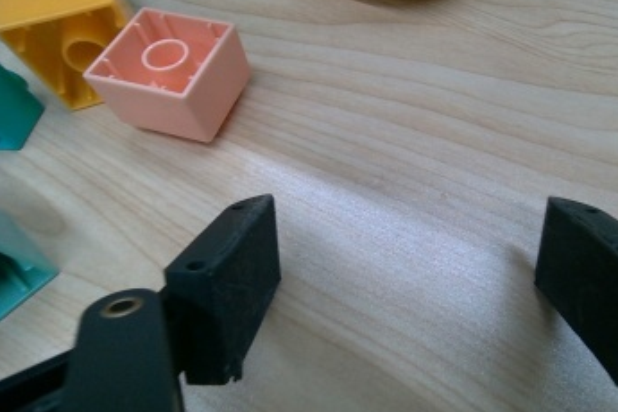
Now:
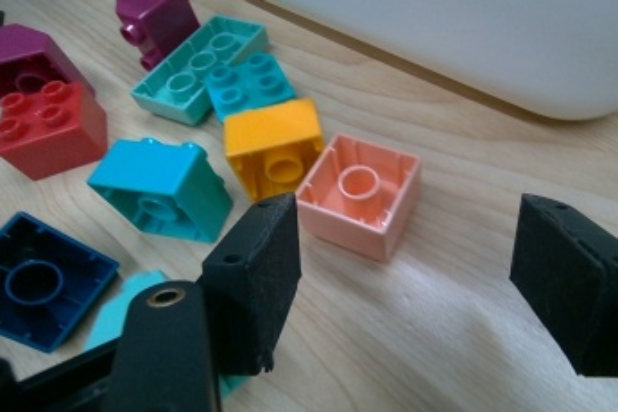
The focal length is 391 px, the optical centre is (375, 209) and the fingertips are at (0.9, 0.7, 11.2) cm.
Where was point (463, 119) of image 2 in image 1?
[307, 7]
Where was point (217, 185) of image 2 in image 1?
[16, 88]
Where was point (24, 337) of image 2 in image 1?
out of view
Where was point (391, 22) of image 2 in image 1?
out of view
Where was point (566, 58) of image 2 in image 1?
out of view
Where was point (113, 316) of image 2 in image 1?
out of view
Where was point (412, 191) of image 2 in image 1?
[225, 57]
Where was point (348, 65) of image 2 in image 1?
out of view
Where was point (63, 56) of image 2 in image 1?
out of view
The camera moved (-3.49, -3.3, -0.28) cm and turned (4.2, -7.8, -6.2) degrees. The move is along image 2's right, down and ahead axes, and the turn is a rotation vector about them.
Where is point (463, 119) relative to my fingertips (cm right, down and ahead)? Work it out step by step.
Match in image 1: (307, 7)
Lens distortion: small
With the camera's turn undone = (307, 7) rotated by (-4.2, 7.8, 6.2) degrees = (382, 41)
Parallax in x = 382 - 463 = -81 px
Pixels from centre = 382 - 375 = 7 px
Depth = (focal length · move right - pixels from centre · move ahead) / parallax = (391 · (-3.49) - 7 · (-0.28)) / (-81) = (-1364.59 - (-1.96)) / (-81) = -1362.63 / (-81) = 16.8 cm
Right of the camera = (x - centre x) · depth / focal length = (463 - 375) · 16.8 / 391 = 3.8 cm
Down from the camera = (y - centre y) · depth / focal length = (119 - 209) · 16.8 / 391 = -3.9 cm
From the fingertips = (right, down, depth) - fingertips = (3.8, -3.9, 16.8) - (0.9, 0.7, 11.2) = (2.9, -4.6, 5.6) cm
Is that point where the fingertips would close? no
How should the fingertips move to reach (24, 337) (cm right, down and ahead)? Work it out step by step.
Match in image 1: out of view, so can't triangulate
Estimated depth ≈ 11.3 cm
Right of the camera = (x - centre x) · depth / focal length = (24 - 375) · 11.3 / 391 = -10.1 cm
Down from the camera = (y - centre y) · depth / focal length = (337 - 209) · 11.3 / 391 = 3.7 cm
From the fingertips = (right, down, depth) - fingertips = (-10.1, 3.7, 11.3) - (0.9, 0.7, 11.2) = (-11.0, 3.0, 0.1) cm
Is that point where the fingertips would close? no
